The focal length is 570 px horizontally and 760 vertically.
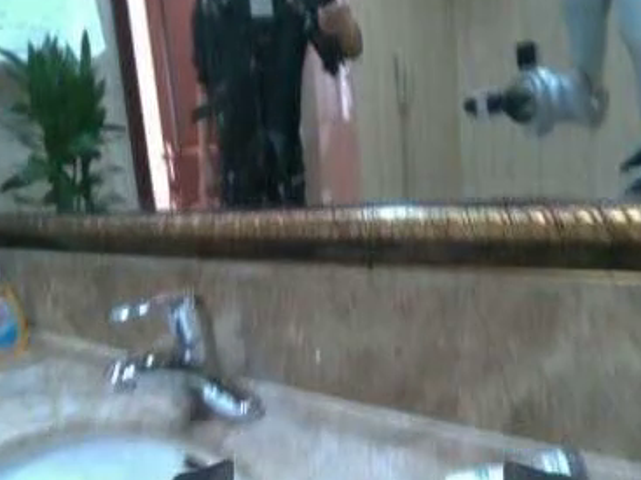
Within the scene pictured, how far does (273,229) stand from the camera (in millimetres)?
671

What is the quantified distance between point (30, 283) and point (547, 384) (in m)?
0.932

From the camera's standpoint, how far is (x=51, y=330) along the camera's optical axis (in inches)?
42.20

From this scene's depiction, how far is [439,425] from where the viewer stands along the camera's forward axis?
592mm

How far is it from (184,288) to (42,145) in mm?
706

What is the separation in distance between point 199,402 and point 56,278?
0.450 metres

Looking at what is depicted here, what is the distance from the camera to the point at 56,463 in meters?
0.683

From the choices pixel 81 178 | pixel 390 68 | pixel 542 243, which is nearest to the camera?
pixel 542 243

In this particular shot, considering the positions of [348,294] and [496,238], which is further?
[348,294]

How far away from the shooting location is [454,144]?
3033mm

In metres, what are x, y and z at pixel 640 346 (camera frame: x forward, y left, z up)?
(0.462, -0.268, -0.067)

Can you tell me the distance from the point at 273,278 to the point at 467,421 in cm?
27.3

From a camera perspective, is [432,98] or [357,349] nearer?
[357,349]

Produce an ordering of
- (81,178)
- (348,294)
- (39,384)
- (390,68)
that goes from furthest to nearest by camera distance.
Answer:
(390,68) → (81,178) → (39,384) → (348,294)

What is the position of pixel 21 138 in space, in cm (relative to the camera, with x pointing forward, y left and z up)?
(142.0, 72.6, 18.2)

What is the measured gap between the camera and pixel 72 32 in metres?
1.633

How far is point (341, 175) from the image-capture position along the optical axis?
2.282 m

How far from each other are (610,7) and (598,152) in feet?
5.325

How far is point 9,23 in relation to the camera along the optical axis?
151.6 cm

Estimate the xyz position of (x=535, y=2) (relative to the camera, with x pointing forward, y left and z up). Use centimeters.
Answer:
(279.8, -105.1, 86.6)

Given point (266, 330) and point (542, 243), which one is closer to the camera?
point (542, 243)

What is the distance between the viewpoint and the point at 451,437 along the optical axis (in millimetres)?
569

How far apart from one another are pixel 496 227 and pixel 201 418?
15.62 inches
